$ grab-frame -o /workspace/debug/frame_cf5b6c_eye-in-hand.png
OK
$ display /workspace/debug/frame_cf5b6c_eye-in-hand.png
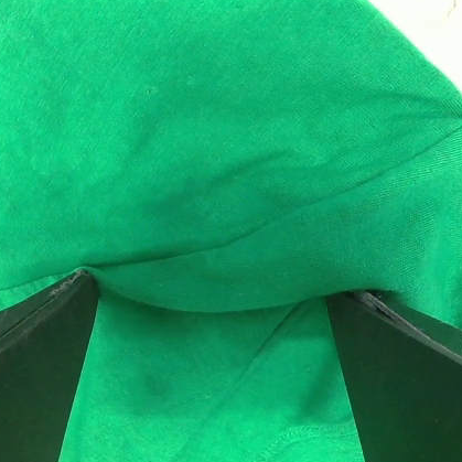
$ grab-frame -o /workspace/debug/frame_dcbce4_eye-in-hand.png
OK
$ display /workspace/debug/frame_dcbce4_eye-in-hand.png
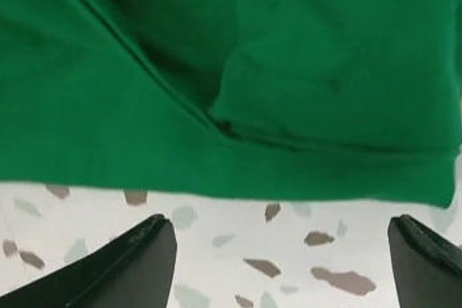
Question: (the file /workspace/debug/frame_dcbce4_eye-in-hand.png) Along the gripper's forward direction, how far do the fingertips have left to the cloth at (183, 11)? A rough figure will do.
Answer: 3 inches

